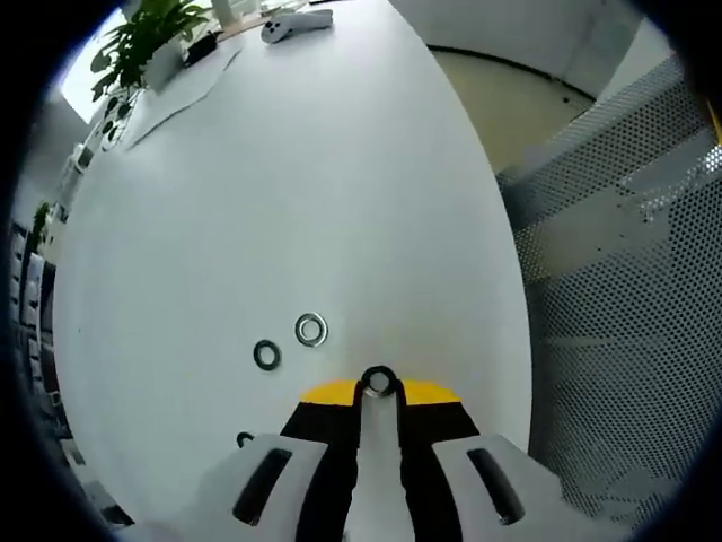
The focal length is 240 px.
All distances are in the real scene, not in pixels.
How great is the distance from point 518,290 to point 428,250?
2.53 inches

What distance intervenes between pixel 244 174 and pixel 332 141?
0.076m

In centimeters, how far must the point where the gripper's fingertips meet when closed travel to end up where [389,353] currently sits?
1.3

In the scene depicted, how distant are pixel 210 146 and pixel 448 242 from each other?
0.242 m

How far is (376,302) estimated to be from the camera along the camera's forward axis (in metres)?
0.133

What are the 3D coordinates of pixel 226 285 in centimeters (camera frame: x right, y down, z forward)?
(-10.1, 0.7, 14.0)

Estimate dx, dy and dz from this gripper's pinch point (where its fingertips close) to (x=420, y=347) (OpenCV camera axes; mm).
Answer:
(28, -10, 2)

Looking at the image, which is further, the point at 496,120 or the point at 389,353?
the point at 496,120

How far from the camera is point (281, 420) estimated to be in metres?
0.119

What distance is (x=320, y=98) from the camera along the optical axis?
0.178 m

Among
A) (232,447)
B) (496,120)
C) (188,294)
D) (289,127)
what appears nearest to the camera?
(232,447)

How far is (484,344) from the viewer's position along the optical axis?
4.92 inches

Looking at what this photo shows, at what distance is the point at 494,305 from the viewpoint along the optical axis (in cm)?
13.0

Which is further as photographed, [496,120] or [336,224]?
[496,120]

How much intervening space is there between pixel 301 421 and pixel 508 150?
1.276 metres

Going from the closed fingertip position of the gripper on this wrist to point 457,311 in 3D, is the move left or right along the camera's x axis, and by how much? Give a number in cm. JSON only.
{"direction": "right", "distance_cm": 5.0}

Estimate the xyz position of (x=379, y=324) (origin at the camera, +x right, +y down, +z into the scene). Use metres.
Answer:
(0.003, 0.028, 0.131)

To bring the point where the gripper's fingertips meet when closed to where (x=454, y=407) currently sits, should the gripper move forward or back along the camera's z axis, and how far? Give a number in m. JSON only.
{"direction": "back", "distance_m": 0.050}

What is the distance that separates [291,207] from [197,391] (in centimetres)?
15.2

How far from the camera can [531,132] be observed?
97.4 cm

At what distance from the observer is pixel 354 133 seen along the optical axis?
163 mm

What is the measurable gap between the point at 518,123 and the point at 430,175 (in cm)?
148.5

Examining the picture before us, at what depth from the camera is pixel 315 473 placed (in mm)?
47

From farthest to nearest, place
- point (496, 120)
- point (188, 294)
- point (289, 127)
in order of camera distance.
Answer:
point (496, 120)
point (289, 127)
point (188, 294)

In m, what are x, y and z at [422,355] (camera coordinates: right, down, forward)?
(0.026, 0.045, 0.126)

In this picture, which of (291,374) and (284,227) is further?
(284,227)

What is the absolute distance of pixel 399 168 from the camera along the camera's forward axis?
153 millimetres
